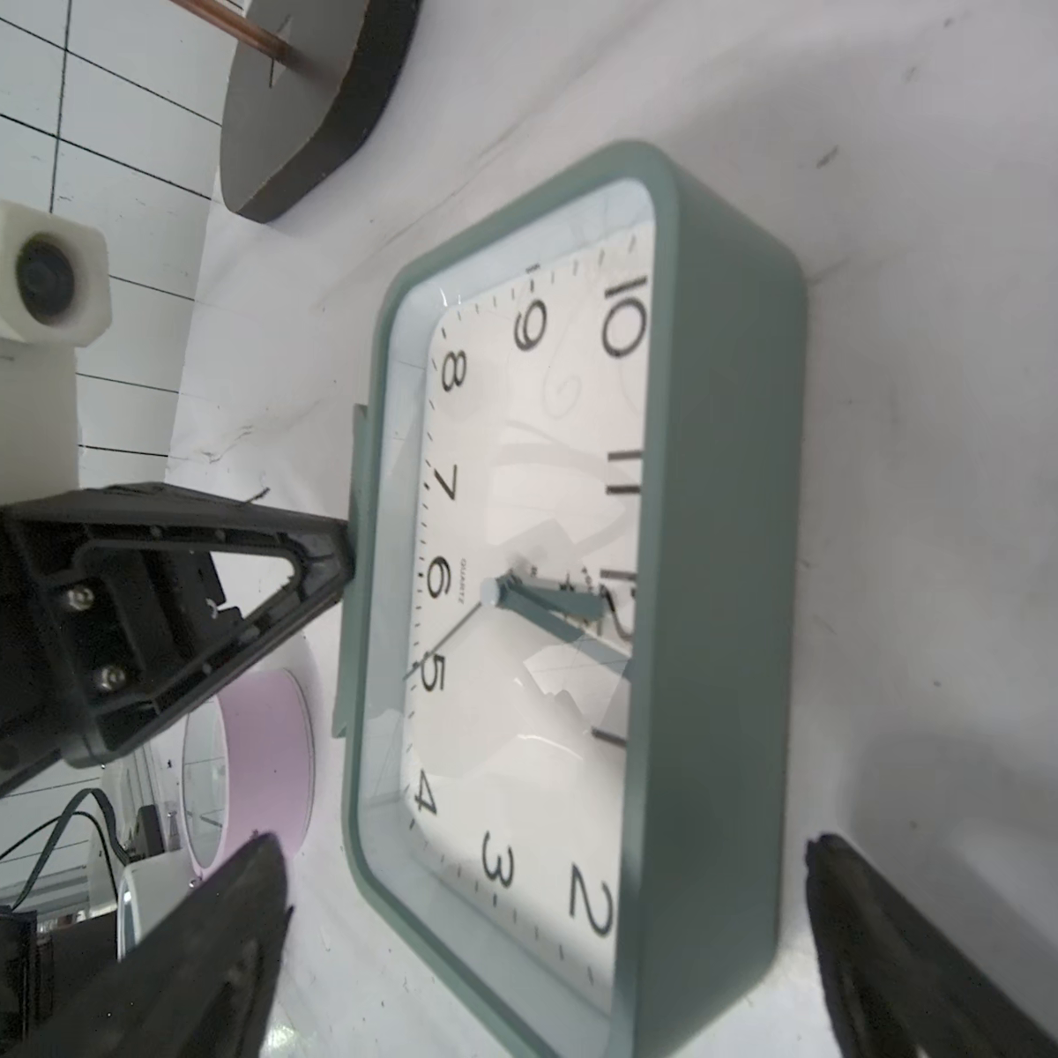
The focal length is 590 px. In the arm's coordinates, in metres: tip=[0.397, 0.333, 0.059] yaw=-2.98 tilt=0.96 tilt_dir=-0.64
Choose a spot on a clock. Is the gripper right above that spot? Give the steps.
Clock: at (565, 637)
Where the gripper would land: (601, 847)
Offset right in the picture ≈ -0.007 m
Offset up in the picture ≈ 0.034 m
Picture right, in the arm's axes = (cos(yaw), sin(yaw)) = (cos(-2.98), sin(-2.98)) = (-0.987, -0.161)
Picture up, in the arm's axes = (-sin(yaw), cos(yaw)) = (0.161, -0.987)
Move = offset right × picture right + offset up × picture up = -0.007 × (-0.987, -0.161) + 0.034 × (0.161, -0.987) = (0.012, -0.032) m
Target = tip + move = (0.397, 0.333) + (0.012, -0.032) = (0.409, 0.301) m
Length of the move = √(0.012² + (-0.032)²) = 0.034 m
Lined up (within 0.02 m)? 0.034 ≥ 0.02, so no
